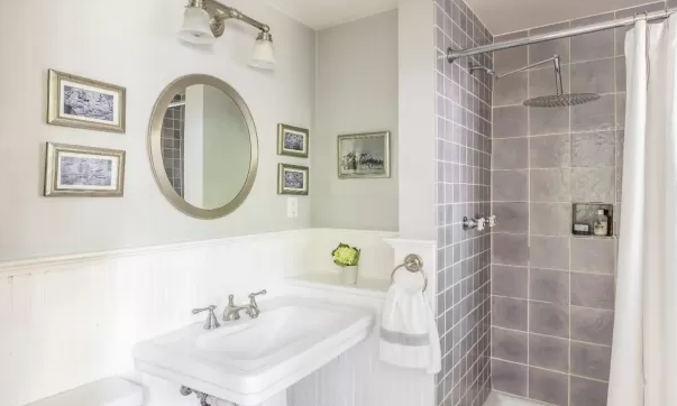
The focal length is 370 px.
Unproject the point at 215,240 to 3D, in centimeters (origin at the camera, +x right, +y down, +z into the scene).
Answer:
(-54, 17, 169)

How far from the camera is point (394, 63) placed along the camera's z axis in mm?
1982

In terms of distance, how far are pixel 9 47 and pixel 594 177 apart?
8.60 feet

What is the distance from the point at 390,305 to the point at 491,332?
1.19m

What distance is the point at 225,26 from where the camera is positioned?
175 cm

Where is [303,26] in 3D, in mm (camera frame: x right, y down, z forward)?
(-200, -1055, 2213)

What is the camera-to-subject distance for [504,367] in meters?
2.33

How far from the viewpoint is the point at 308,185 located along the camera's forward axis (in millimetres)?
2240

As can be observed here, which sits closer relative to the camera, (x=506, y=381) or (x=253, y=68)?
(x=253, y=68)

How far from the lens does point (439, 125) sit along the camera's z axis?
1.63 meters

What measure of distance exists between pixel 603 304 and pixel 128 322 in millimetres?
2359

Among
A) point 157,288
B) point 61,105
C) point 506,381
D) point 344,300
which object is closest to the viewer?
point 61,105

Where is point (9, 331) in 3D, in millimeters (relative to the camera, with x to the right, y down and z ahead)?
(-963, 378, 1164)

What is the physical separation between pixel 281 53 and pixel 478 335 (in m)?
2.00

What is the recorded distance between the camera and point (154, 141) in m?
1.50

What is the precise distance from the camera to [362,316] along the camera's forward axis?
1.66 meters

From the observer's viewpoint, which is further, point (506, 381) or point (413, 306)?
point (506, 381)

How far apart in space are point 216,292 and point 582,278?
201cm

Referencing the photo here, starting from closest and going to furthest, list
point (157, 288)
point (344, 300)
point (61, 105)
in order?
point (61, 105)
point (157, 288)
point (344, 300)

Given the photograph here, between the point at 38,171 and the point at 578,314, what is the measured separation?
2.61 meters

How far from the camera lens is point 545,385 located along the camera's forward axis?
219 centimetres

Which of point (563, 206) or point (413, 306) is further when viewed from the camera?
point (563, 206)

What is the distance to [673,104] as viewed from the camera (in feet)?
3.87
